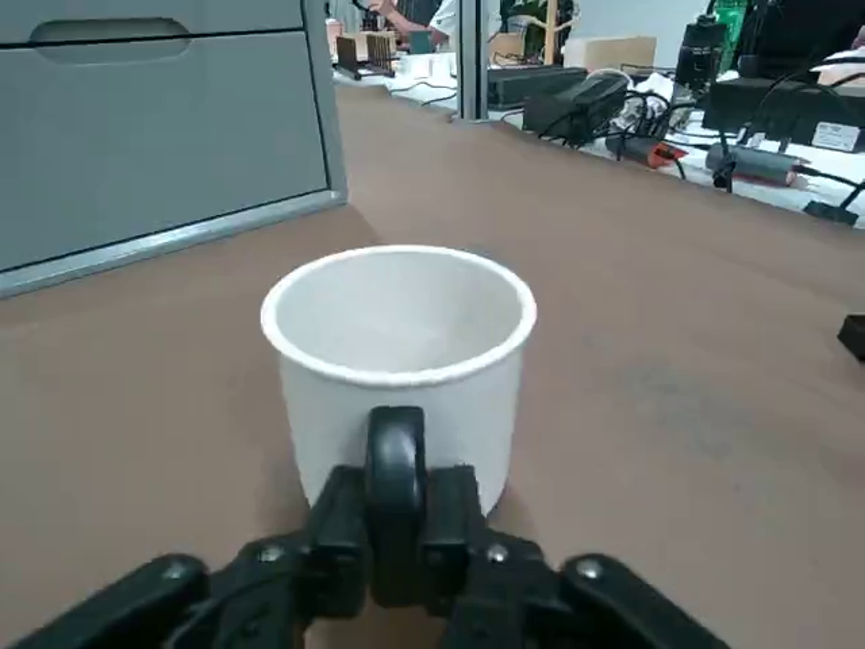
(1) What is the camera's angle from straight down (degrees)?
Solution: 59 deg
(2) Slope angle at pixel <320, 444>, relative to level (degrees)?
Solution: 87 deg
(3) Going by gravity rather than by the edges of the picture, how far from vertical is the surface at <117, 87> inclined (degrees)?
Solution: 1 deg
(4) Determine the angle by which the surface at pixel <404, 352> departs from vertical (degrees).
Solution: 16 deg
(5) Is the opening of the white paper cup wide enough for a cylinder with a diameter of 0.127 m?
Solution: No
